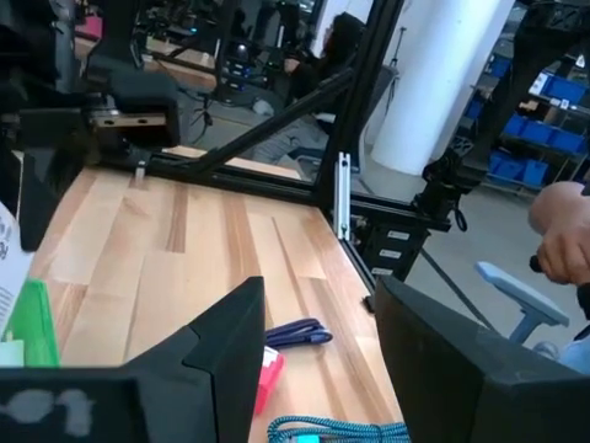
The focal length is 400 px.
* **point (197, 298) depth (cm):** 39.9
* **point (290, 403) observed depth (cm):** 31.7
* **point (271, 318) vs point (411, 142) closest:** point (271, 318)
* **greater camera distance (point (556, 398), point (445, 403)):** point (445, 403)
